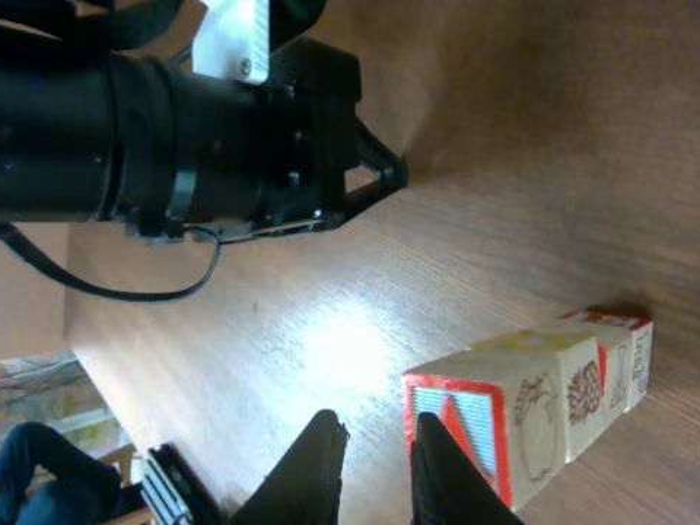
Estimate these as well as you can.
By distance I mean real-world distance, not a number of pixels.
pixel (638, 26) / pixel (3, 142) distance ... 22.3 centimeters.
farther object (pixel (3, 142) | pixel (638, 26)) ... Pixel (638, 26).
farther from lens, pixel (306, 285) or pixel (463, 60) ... Pixel (306, 285).
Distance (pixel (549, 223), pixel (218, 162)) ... 14.5 centimeters.
